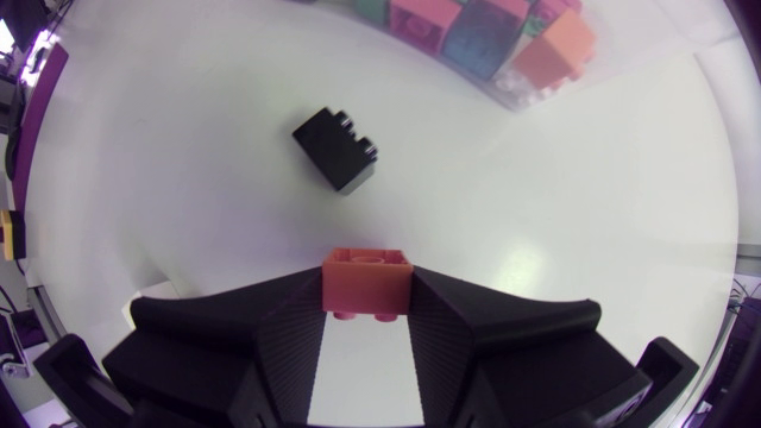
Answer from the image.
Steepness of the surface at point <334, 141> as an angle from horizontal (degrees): 2
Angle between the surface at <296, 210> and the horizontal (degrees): 0
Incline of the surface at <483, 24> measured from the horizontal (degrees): 13
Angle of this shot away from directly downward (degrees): 1
